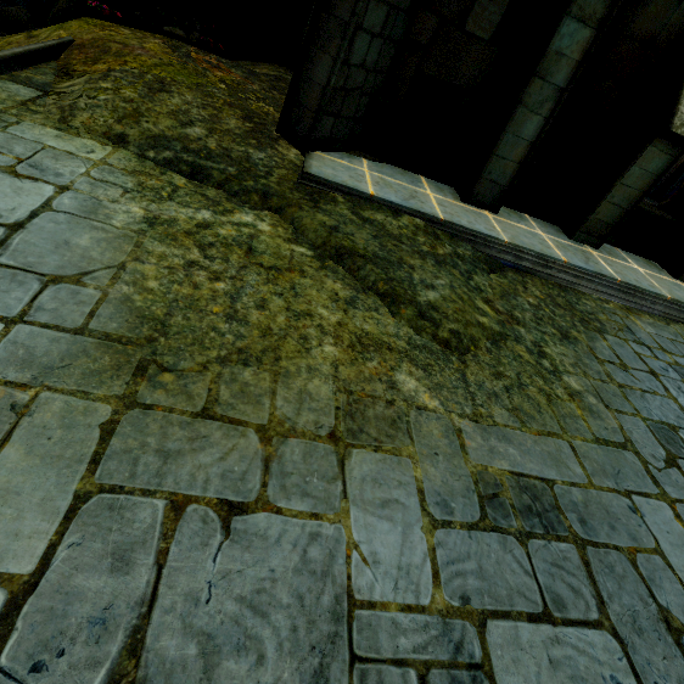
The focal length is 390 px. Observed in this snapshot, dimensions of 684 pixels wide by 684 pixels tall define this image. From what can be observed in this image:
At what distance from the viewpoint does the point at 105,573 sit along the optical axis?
67.6 inches

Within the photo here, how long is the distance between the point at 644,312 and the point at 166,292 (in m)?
7.49

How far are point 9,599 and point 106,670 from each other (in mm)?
491

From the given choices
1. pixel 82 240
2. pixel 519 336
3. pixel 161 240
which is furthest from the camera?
pixel 519 336

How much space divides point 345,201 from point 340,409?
134 inches

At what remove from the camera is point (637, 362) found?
17.1 ft

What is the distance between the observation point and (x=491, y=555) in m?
2.45

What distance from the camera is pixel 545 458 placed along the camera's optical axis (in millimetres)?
3253

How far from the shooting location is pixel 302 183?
5.20 m

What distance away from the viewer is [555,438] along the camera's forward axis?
3478 millimetres

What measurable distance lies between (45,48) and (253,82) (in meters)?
3.14

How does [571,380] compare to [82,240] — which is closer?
[82,240]

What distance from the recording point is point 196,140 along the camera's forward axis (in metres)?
5.02

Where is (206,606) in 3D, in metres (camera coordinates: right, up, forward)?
(-0.62, -1.20, 1.78)

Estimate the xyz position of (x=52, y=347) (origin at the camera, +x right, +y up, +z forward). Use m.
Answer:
(-1.80, -0.03, 2.39)

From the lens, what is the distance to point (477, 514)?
104 inches

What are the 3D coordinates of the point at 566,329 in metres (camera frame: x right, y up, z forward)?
(2.94, 0.17, 5.16)

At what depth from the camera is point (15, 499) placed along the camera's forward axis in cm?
179

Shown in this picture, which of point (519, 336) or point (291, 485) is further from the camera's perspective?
point (519, 336)

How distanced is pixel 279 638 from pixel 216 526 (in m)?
0.59

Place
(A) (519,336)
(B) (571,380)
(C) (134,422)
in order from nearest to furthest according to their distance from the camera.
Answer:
(C) (134,422)
(B) (571,380)
(A) (519,336)

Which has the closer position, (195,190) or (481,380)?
(481,380)

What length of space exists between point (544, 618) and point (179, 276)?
3472 mm
